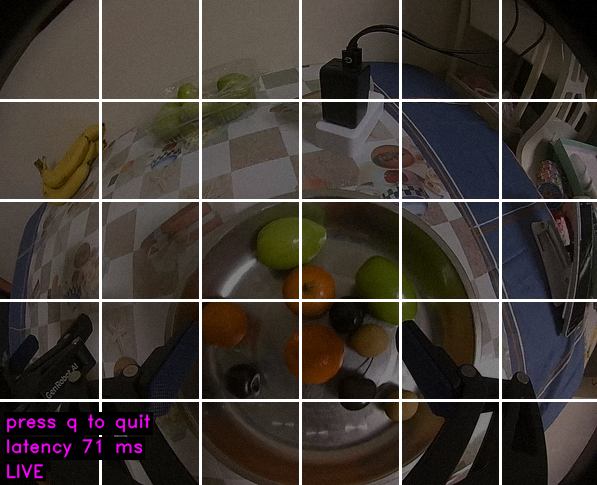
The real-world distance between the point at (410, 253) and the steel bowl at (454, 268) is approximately 3.9 cm.
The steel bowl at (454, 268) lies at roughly 14.0 cm from the camera.
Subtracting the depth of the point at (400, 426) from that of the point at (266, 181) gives 9.6 cm.
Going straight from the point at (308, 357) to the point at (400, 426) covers 10.0 cm.
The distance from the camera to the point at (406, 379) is 14.3 cm.
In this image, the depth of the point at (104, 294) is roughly 19.8 cm.
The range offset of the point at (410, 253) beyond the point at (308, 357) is 3.7 cm.
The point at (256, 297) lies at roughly 17.9 cm from the camera.
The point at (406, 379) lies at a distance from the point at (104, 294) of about 32.2 cm.
